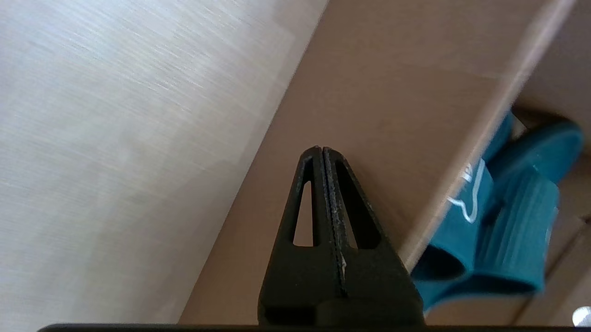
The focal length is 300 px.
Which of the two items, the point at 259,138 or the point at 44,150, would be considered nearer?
the point at 44,150

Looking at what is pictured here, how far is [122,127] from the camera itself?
0.17m

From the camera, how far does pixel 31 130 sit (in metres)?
0.15

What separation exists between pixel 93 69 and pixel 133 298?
0.16 m

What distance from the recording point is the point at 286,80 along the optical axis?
20.9cm

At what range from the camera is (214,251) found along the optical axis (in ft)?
0.76

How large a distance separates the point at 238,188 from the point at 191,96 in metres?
0.08

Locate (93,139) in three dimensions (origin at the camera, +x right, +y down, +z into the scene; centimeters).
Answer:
(-11.6, -1.8, 17.0)

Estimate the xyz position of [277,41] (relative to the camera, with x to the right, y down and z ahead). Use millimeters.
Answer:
(-12, -85, 196)

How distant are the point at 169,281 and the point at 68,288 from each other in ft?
0.21

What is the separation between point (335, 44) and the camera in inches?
6.94

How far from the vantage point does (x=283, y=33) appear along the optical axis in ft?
0.64

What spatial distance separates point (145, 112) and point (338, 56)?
4.63 inches

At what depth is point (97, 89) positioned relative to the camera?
0.530 feet

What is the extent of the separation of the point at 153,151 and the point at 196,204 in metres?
0.05

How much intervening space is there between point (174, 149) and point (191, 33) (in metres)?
0.07

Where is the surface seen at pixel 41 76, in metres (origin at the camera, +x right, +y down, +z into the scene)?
(-0.128, -0.047, 0.149)

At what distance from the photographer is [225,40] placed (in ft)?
0.59

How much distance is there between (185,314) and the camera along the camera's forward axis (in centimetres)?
24.1
